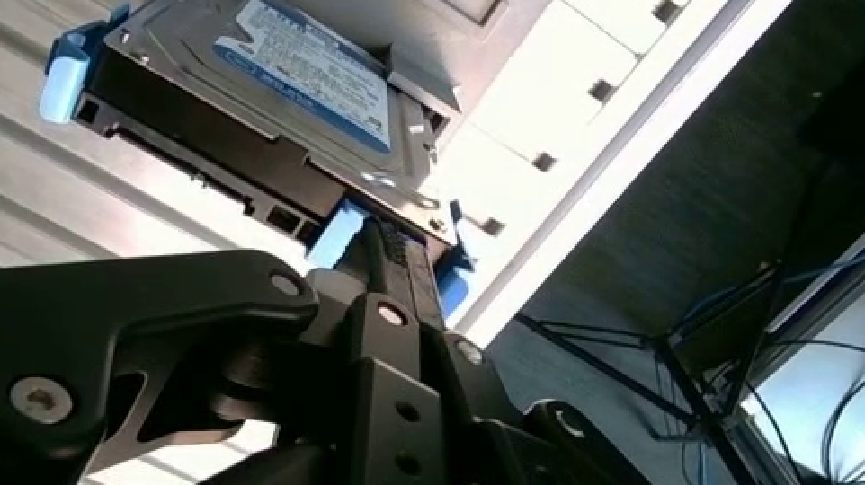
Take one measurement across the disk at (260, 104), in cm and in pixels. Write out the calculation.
Actual size: about 9.7 cm
Endpoints: (119, 27), (447, 207)
Size in pixels = sqrt((447 - 119)^2 + (207 - 27)^2) = 374 px
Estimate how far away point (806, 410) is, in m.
1.25
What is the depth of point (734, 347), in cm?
129.4
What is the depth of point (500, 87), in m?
0.32
